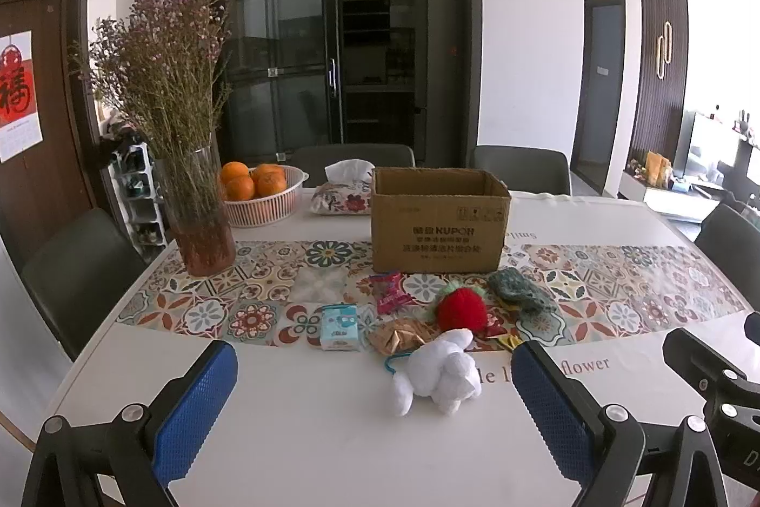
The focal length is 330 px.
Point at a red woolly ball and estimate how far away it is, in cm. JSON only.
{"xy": [460, 309], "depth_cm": 44.7}
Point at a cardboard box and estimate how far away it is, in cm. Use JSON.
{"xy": [433, 219], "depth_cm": 53.8}
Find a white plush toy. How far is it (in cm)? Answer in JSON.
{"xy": [439, 370], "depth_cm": 36.5}
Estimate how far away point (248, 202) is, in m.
0.722
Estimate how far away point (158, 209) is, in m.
1.734
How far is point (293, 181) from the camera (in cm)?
90.0
